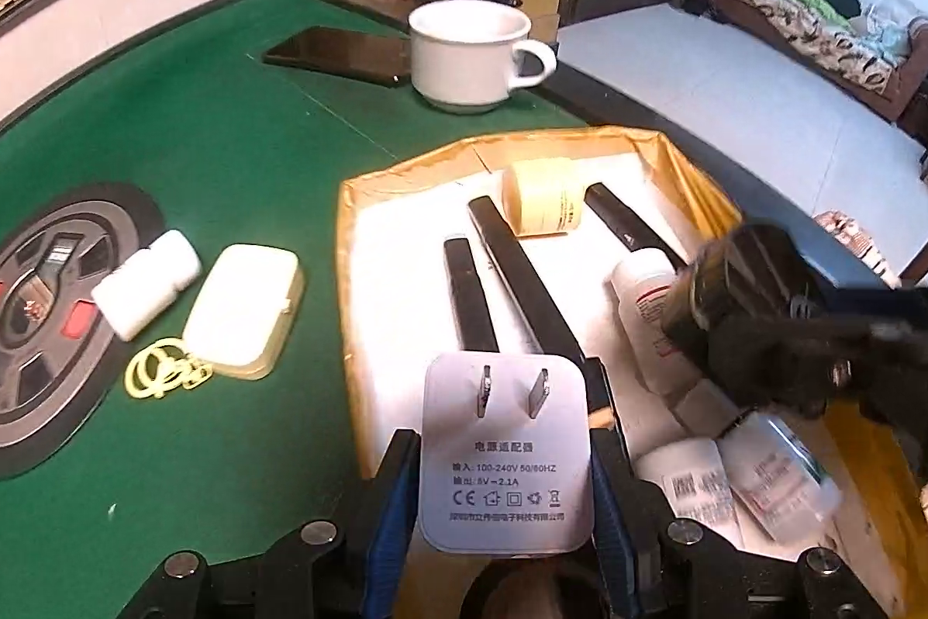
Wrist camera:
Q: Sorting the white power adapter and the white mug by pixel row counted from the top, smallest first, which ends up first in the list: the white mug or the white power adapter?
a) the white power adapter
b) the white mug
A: b
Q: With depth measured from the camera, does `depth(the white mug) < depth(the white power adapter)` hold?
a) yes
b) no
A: b
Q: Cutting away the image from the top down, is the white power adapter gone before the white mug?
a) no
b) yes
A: a
